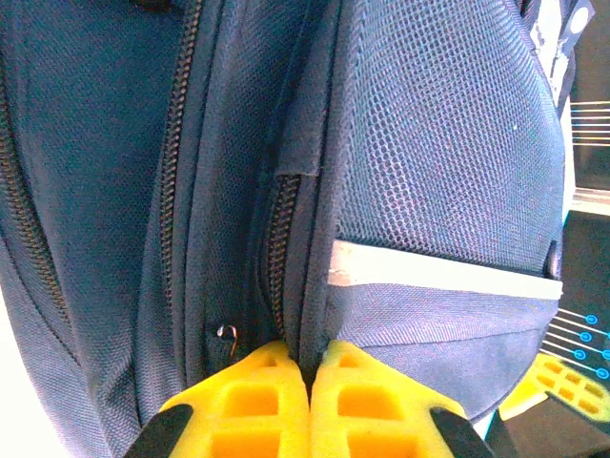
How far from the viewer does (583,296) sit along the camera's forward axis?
73.5 centimetres

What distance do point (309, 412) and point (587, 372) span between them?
0.847 metres

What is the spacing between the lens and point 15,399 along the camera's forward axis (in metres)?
0.137

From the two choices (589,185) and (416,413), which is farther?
(589,185)

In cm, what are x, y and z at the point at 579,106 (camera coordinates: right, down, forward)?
(46.7, -20.6, 62.3)

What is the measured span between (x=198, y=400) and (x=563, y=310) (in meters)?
0.881

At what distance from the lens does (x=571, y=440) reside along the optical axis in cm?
23.1

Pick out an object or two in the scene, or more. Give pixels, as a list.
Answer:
- side zipper (276, 248)

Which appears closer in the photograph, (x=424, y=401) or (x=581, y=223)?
(x=424, y=401)

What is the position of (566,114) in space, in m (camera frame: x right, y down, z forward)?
(0.443, -0.192, 0.619)

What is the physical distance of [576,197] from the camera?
0.799 meters

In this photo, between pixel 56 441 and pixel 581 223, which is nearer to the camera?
pixel 56 441

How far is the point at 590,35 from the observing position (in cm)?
52.2

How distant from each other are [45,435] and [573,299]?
2.898ft

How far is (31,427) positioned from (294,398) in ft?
0.446

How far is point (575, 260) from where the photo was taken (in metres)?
0.768

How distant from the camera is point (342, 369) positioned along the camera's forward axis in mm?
77

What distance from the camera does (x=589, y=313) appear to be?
0.719 meters
